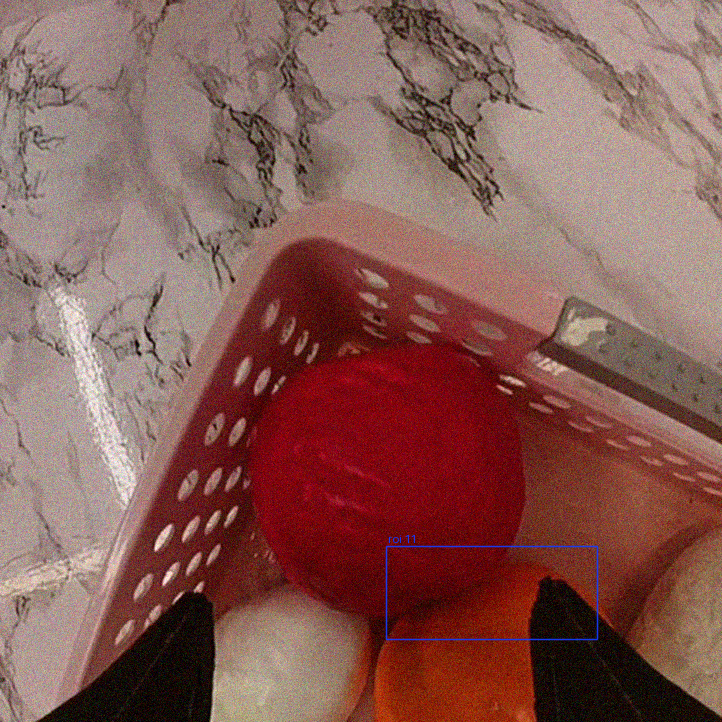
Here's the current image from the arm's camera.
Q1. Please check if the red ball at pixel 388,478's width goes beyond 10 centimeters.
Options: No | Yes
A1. No

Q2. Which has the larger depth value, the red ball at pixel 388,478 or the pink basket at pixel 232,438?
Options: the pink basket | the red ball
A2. the pink basket

